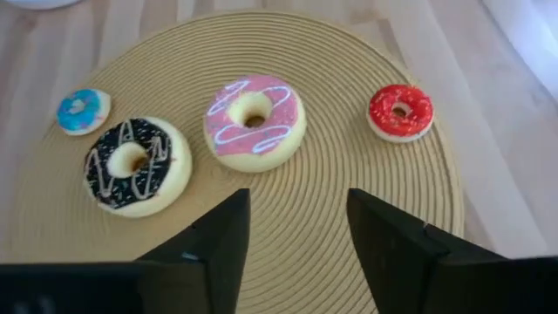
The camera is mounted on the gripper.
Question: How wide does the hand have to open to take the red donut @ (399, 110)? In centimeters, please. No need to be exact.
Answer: Close to 5 centimeters.

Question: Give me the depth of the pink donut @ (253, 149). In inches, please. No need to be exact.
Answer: The depth is 8 inches.

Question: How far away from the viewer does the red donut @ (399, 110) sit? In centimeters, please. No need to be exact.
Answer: 23 centimeters.

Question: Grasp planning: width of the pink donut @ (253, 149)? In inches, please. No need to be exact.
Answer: Somewhere near 3 inches.

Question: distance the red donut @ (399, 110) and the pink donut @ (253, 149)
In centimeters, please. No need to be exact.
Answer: The distance is about 12 centimeters.

